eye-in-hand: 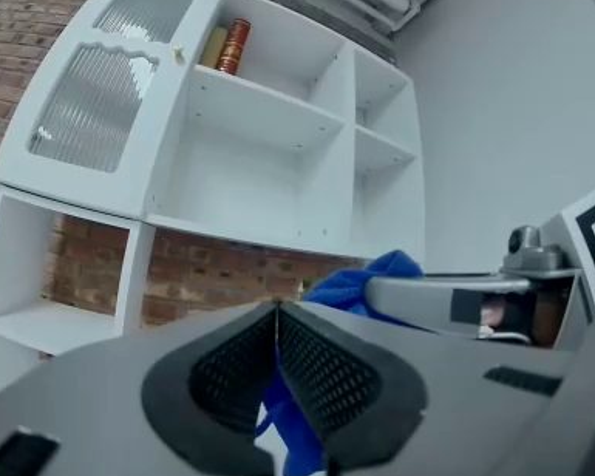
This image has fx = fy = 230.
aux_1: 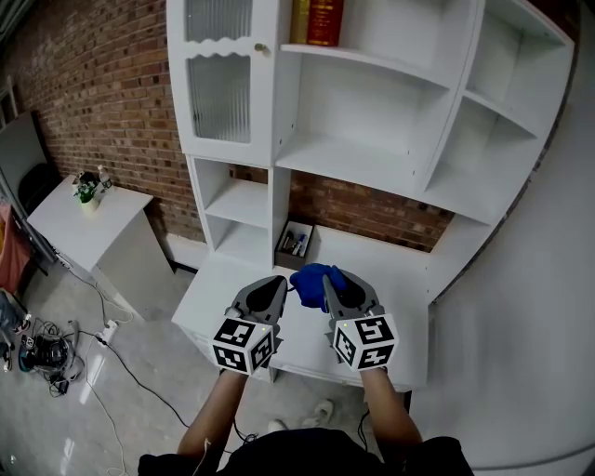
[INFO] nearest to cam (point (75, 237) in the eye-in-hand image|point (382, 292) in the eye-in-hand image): point (382, 292) in the eye-in-hand image
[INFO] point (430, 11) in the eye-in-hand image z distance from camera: 88.7 centimetres
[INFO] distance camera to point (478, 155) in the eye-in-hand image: 80.4 centimetres
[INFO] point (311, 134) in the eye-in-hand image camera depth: 60.9 centimetres
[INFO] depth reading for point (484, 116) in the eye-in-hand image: 76.1 centimetres
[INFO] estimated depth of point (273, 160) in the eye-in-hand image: 70.6 centimetres
